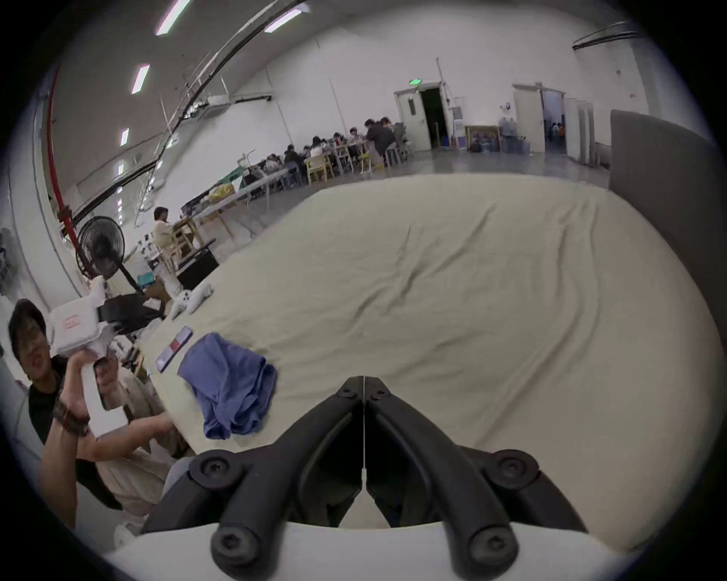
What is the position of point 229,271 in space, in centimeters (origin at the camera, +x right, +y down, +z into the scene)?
(-54.6, -7.8, 76.8)

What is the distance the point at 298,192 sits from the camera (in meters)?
4.880

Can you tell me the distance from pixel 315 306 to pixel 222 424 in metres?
0.295

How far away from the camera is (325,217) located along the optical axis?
35.48 inches

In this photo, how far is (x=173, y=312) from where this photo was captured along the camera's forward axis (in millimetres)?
614

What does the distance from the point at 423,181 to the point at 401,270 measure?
791mm

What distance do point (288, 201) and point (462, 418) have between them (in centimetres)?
496.6

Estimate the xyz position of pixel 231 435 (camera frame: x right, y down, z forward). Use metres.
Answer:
(-0.216, 0.236, 0.257)

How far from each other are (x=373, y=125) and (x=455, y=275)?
489.2cm

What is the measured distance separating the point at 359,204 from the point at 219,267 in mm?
711

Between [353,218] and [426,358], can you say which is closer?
[426,358]

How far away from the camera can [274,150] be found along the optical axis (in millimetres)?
7476

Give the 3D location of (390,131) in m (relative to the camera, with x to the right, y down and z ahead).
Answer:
(0.579, -3.447, 3.795)

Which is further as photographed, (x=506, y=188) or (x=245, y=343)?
(x=506, y=188)

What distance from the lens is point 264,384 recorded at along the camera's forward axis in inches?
12.54

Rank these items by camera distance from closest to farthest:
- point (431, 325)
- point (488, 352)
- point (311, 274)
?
point (488, 352)
point (431, 325)
point (311, 274)

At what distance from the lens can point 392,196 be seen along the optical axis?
90.3cm

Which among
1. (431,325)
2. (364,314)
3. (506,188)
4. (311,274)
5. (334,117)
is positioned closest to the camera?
(431,325)

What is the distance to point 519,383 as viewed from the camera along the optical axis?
22.0 cm

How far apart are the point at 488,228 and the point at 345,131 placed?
7.863 metres

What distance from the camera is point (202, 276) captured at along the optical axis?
1.481m

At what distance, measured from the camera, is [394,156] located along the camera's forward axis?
14.407 ft

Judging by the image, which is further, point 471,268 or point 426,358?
point 471,268
